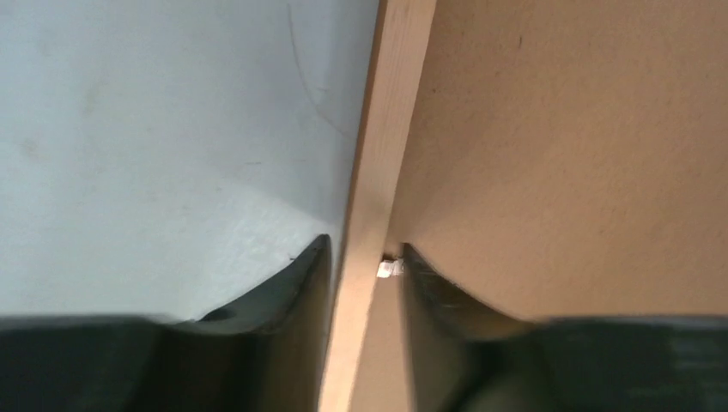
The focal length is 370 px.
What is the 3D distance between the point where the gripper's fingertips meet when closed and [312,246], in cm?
2.3

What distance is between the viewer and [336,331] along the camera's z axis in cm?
17.7

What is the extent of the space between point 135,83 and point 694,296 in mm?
272

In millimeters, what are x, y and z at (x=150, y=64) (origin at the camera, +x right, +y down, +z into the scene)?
(-74, -49, 126)

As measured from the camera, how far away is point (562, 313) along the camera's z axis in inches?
7.37

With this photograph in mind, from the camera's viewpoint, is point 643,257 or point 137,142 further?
point 643,257

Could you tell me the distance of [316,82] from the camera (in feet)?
0.441

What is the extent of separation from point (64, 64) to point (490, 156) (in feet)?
0.514

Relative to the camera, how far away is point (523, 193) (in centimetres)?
15.6

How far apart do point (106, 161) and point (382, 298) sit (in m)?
0.128

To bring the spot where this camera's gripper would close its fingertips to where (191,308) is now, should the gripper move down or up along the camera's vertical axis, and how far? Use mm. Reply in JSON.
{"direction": "down", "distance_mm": 30}

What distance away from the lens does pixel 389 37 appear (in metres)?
0.124

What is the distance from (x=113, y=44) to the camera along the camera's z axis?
123 millimetres

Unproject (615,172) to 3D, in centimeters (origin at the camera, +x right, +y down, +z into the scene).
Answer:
(10.5, -1.4, 15.4)

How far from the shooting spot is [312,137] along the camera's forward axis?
14.3cm

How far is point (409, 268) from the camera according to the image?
0.386 feet

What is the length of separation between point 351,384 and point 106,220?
14.1 cm

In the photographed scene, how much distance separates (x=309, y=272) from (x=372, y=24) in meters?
0.087

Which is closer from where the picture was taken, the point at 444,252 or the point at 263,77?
the point at 263,77

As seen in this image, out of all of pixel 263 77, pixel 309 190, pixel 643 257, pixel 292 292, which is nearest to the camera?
pixel 292 292

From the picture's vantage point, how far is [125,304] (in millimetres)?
167

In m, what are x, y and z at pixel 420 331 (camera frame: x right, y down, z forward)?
(0.014, 0.032, 0.094)

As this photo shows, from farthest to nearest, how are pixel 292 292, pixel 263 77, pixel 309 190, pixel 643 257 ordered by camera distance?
pixel 643 257 → pixel 309 190 → pixel 263 77 → pixel 292 292

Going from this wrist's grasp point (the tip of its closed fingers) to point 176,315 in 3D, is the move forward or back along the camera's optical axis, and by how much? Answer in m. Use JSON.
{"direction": "forward", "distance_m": 0.023}

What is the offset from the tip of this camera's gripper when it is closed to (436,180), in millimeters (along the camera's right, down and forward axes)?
(30, -29, 1)

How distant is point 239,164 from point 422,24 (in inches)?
3.33

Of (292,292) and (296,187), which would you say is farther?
(296,187)
